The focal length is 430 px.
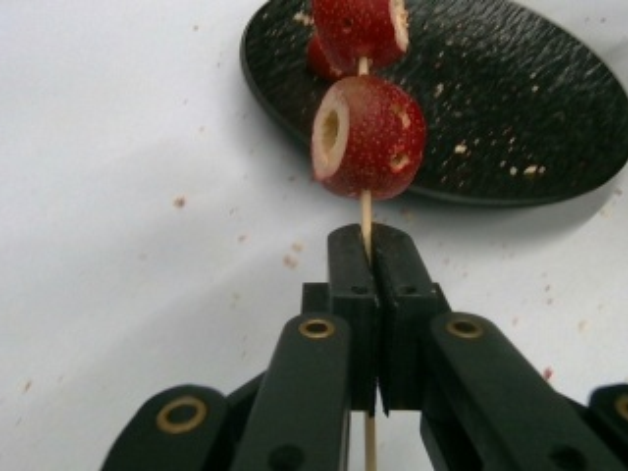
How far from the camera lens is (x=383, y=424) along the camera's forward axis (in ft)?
0.426

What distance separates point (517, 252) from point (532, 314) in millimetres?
30

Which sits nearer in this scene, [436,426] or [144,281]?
[436,426]

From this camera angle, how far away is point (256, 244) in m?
0.172

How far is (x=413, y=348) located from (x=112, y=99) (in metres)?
0.208

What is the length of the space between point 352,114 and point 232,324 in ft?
0.312

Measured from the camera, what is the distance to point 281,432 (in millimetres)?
50

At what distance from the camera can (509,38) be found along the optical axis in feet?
0.881

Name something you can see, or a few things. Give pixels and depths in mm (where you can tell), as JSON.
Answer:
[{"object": "thin wooden skewer", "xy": [364, 209]}, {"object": "black round plate", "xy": [515, 108], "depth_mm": 231}]

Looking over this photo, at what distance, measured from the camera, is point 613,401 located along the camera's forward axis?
0.184 ft

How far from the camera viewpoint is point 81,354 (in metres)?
0.140

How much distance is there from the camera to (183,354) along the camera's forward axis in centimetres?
14.3

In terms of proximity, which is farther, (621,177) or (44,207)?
(621,177)

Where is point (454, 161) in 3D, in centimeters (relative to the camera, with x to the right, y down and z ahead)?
(6.5, -3.4, 19.5)

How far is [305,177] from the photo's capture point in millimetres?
197

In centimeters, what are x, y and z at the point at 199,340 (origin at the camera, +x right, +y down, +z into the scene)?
(-3.9, 3.6, 14.6)

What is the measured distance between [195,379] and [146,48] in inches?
7.86

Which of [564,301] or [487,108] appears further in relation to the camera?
[487,108]
